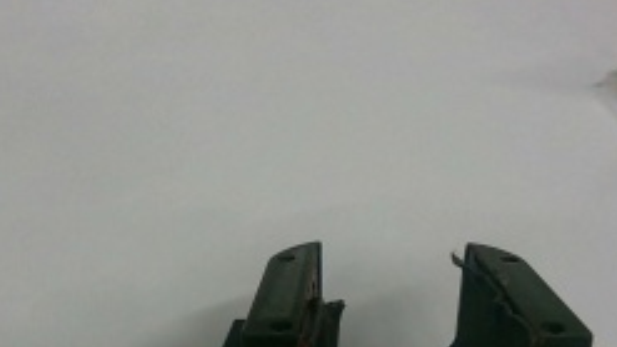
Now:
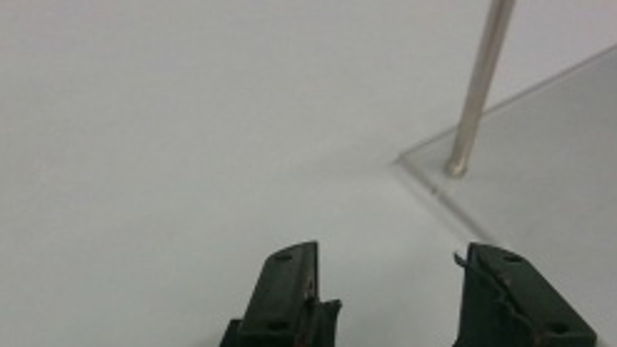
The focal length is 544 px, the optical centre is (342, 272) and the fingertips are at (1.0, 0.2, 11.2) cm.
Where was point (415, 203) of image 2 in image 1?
out of view
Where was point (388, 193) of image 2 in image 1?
[590, 112]
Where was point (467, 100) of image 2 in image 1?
out of view
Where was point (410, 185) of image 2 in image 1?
[614, 107]
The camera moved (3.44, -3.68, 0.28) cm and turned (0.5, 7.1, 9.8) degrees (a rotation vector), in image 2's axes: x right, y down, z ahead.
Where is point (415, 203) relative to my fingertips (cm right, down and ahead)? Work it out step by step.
Match in image 1: out of view, so can't triangulate
Estimated depth ≈ 18.4 cm
Right of the camera = (x - centre x) × depth / focal length = (415 - 342) × 18.4 / 544 = 2.5 cm
Down from the camera = (y - centre y) × depth / focal length = (203 - 272) × 18.4 / 544 = -2.3 cm
From the fingertips = (right, down, depth) - fingertips = (2.5, -2.3, 18.4) - (1.0, 0.2, 11.2) = (1.5, -2.5, 7.2) cm
Between the fingers? no
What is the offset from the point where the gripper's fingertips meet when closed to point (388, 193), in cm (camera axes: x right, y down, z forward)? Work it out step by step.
Match in image 1: (590, 112)
Lens distortion: small
With the camera's turn undone = (590, 112) rotated by (-0.5, -7.1, -9.8) degrees = (484, 92)
Parallax in y = 92 - 193 = -101 px
Pixels from centre = 92 - 272 = -180 px
Depth = (focal length × move down - pixels from centre × move ahead) / parallax = (544 × (-3.68) - (-180) × 0.28) / (-101) = (-2001.92 - (-50.4)) / (-101) = -1951.52 / (-101) = 19.3 cm
Right of the camera = (x - centre x) × depth / focal length = (388 - 342) × 19.3 / 544 = 1.6 cm
Down from the camera = (y - centre y) × depth / focal length = (193 - 272) × 19.3 / 544 = -2.8 cm
From the fingertips = (right, down, depth) - fingertips = (1.6, -2.8, 19.3) - (1.0, 0.2, 11.2) = (0.6, -3.0, 8.1) cm
Between the fingers? no
